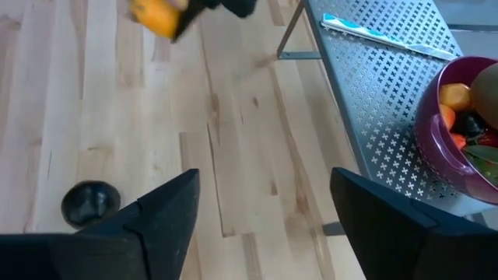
Operator: If you packed items into a bag while scanning the picture left to right, would the olive-green fruit near <485, 85> go in after the olive fruit near <90, 203>?
Robot: yes
Operator: To line up the gripper with the olive-green fruit near <485, 85>, which way, left or right, should the gripper be moved in the camera's view?
Robot: right
Operator: If this image were a map with north pointing down, which of the olive-green fruit near <485, 85> or the olive fruit near <90, 203> would lie further north?
Robot: the olive fruit
Operator: With y pointing up, when moving the mouse from the olive fruit near <90, 203> to the olive-green fruit near <485, 85>, is the vertical offset positive or negative?
Robot: positive
